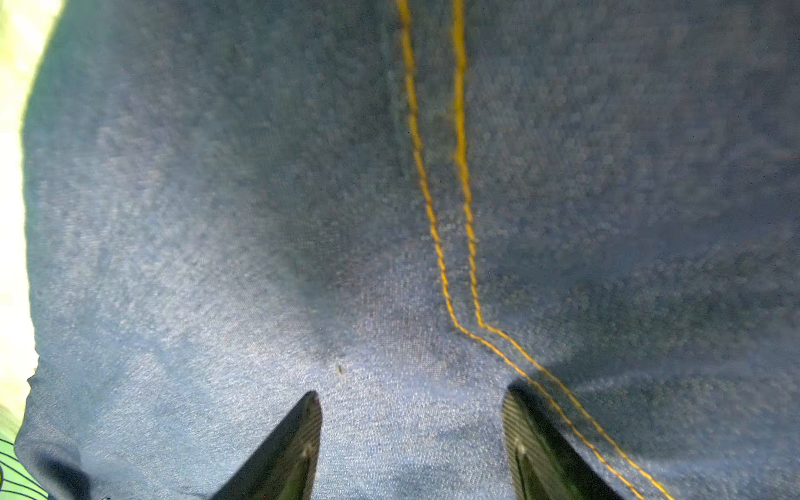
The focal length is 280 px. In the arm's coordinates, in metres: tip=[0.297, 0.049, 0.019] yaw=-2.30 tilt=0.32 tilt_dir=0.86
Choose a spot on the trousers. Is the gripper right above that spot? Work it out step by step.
Trousers: pixel (217, 217)
Where the gripper would land: (413, 383)
Gap right in the image ≈ -0.064 m
Gap up in the image ≈ 0.055 m
Image right, in the arm's axes = (cos(yaw), sin(yaw)) = (cos(-2.30), sin(-2.30)) = (-0.666, -0.746)
Image up, in the arm's axes = (-sin(yaw), cos(yaw)) = (0.746, -0.666)
Move = gap right × image right + gap up × image up = -0.064 × (-0.666, -0.746) + 0.055 × (0.746, -0.666) = (0.084, 0.011) m
Target = tip + move = (0.297, 0.049) + (0.084, 0.011) = (0.381, 0.060) m
Length of the move = √(0.084² + 0.011²) = 0.085 m
Lined up (within 0.02 m)? 0.085 ≥ 0.02, so no
